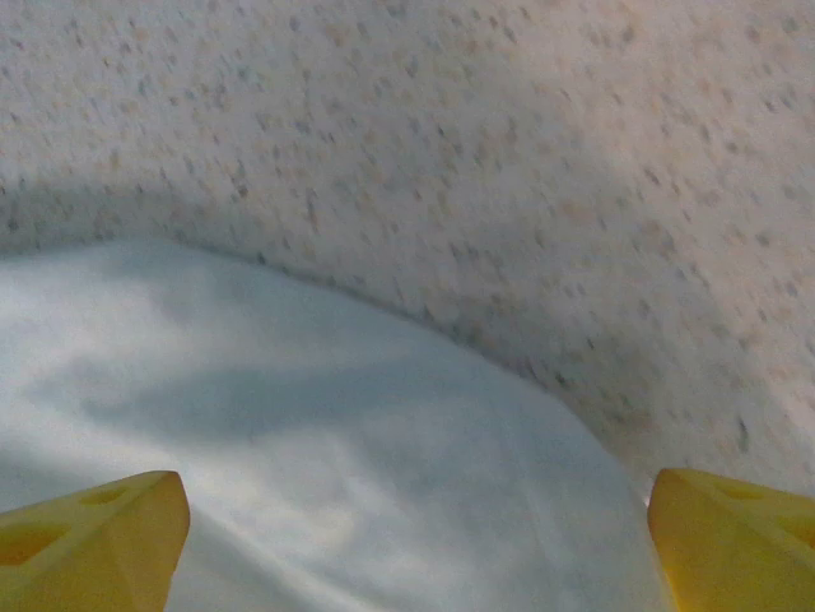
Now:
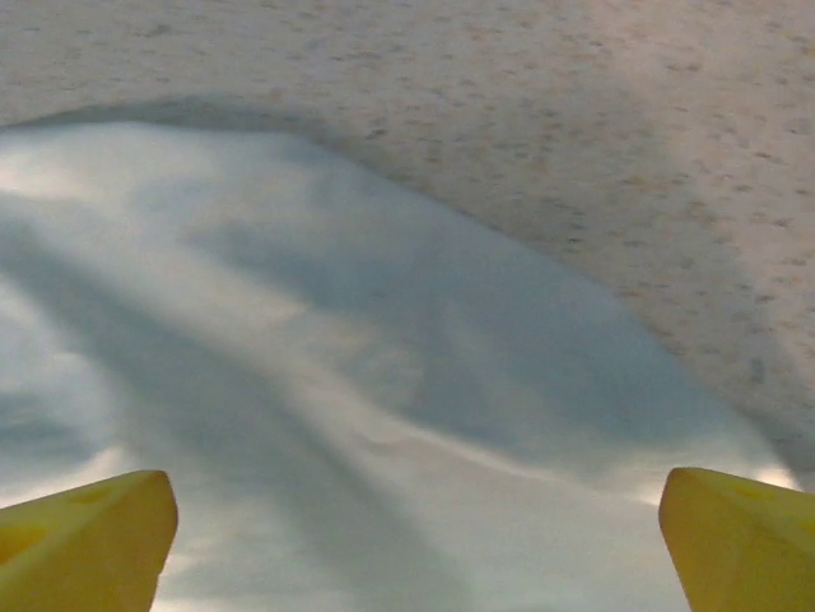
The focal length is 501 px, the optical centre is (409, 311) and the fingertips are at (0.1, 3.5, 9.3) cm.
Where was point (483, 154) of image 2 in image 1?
[371, 202]
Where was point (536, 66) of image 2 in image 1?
[419, 69]
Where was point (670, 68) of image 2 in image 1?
[595, 41]
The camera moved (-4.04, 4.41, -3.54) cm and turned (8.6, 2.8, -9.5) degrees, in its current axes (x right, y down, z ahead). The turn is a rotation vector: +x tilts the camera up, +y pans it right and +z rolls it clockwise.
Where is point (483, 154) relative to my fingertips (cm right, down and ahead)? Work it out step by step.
In image 1: (371, 202)
Lens distortion: small
Corrected for the turn = (371, 202) rotated by (-8.6, -2.8, 9.5) degrees = (360, 272)
Disparity in x = 360 − 483 = -123 px
Pixels from centre = 360 − 409 = -49 px
Depth = (focal length × move right − pixels from centre × move ahead) ÷ disparity = (501 × (-4.04) − (-49) × (-3.54)) ÷ (-123) = (-2024.04 − 173.46) ÷ (-123) = -2197.5 ÷ (-123) = 17.9 cm
Right of the camera = (x − centre x) × depth ÷ focal length = (483 − 409) × 17.9 ÷ 501 = 2.6 cm
Down from the camera = (y − centre y) × depth ÷ focal length = (154 − 311) × 17.9 ÷ 501 = -5.6 cm
Offset = (right, down, depth) − fingertips = (2.6, -5.6, 17.9) − (0.1, 3.5, 9.3) = (2.5, -9.1, 8.6) cm
If I closed now, would that point be between the fingertips? no
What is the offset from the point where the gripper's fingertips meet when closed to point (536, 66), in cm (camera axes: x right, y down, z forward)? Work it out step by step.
In image 1: (419, 69)
Lens distortion: small
Corrected for the turn = (419, 69) rotated by (-8.6, -2.8, 9.5) degrees = (426, 159)
Disparity in x = 426 − 536 = -110 px
Pixels from centre = 426 − 409 = 17 px
Depth = (focal length × move right − pixels from centre × move ahead) ÷ disparity = (501 × (-4.04) − 17 × (-3.54)) ÷ (-110) = (-2024.04 − (-60.18)) ÷ (-110) = -1963.86 ÷ (-110) = 17.9 cm
Right of the camera = (x − centre x) × depth ÷ focal length = (536 − 409) × 17.9 ÷ 501 = 4.5 cm
Down from the camera = (y − centre y) × depth ÷ focal length = (66 − 311) × 17.9 ÷ 501 = -8.8 cm
Offset = (right, down, depth) − fingertips = (4.5, -8.8, 17.9) − (0.1, 3.5, 9.3) = (4.4, -12.3, 8.6) cm
If I closed now, would that point be between the fingertips? no
